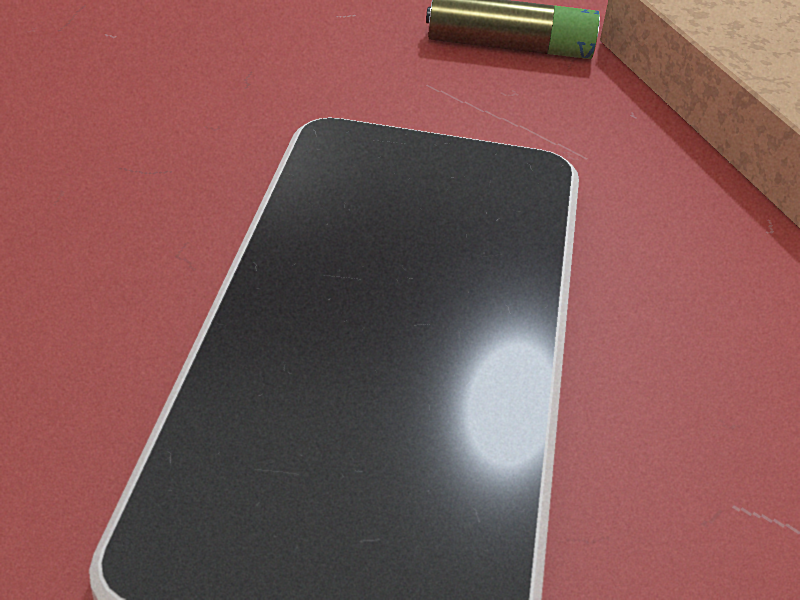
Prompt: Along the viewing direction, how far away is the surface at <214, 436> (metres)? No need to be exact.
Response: 0.19m

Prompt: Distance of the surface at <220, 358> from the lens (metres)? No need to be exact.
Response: 0.21m

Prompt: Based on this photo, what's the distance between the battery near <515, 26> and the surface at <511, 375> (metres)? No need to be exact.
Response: 0.14m

